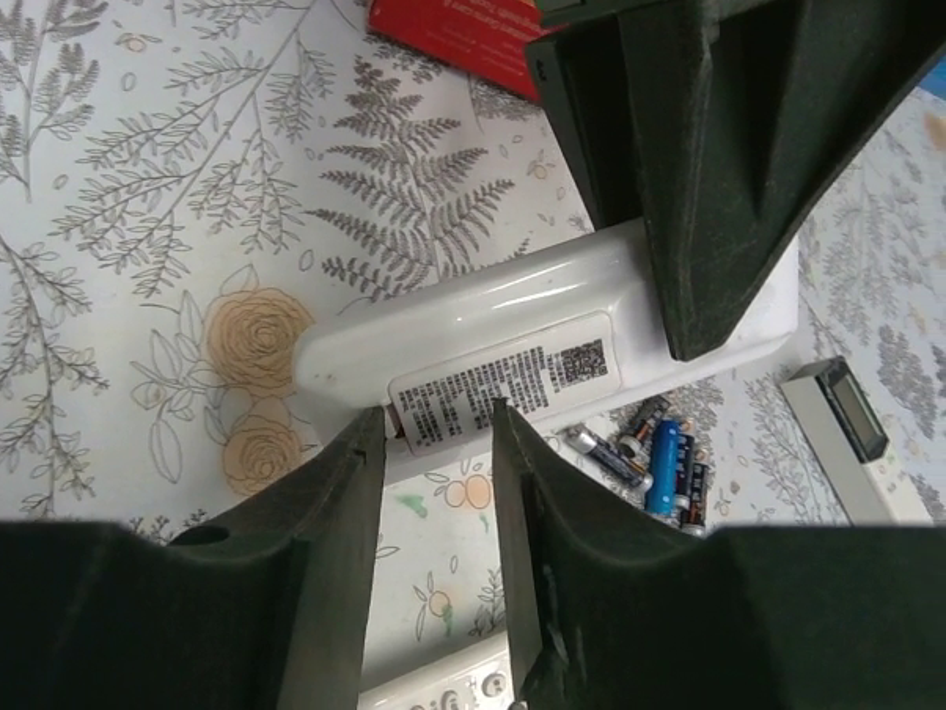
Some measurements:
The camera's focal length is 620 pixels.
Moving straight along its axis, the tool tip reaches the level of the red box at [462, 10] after 195 millimeters.
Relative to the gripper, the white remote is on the right.
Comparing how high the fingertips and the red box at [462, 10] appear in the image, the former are lower.
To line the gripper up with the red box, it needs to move 9 millimeters right.
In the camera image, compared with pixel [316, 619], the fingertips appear higher.
